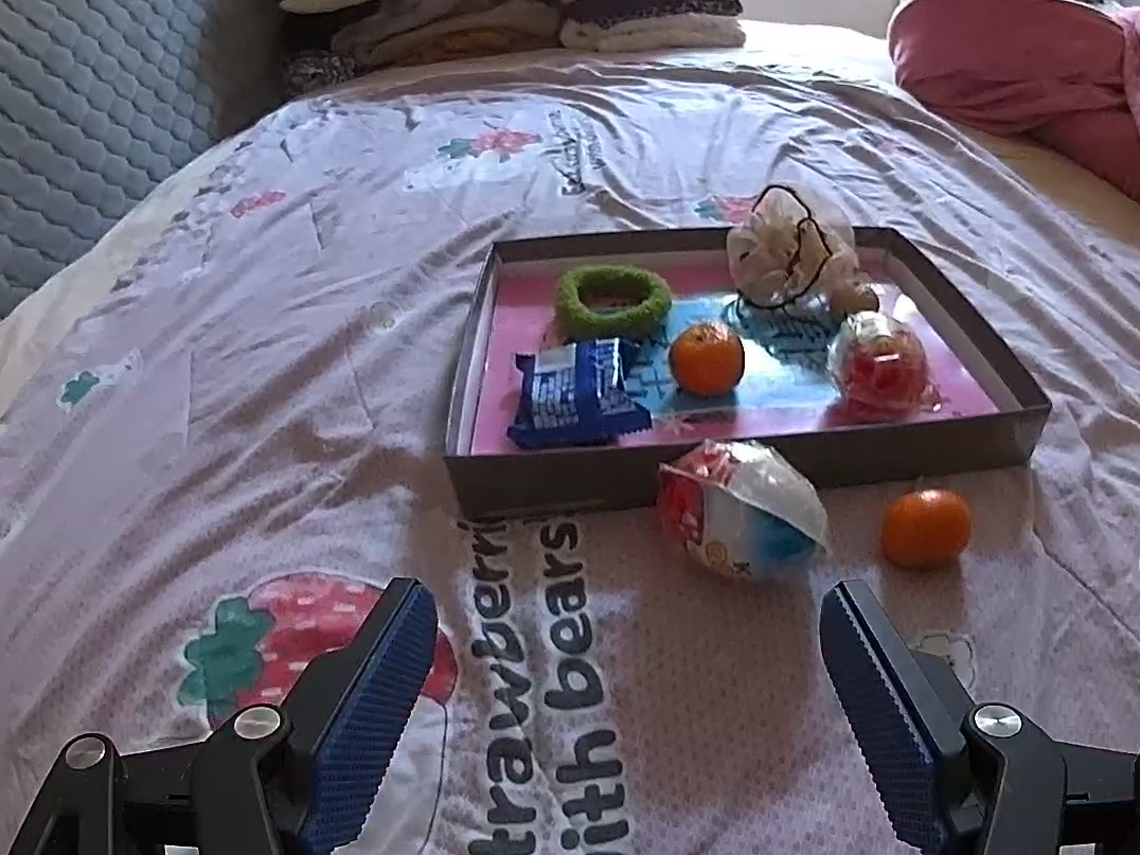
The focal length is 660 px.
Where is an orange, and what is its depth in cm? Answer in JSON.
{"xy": [708, 357], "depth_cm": 33.1}
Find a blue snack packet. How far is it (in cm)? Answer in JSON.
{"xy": [573, 392], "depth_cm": 31.3}
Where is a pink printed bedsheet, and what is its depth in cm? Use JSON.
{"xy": [148, 455], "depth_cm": 30.4}
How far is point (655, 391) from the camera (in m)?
0.356
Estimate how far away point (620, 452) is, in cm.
27.6
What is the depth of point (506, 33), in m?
1.162
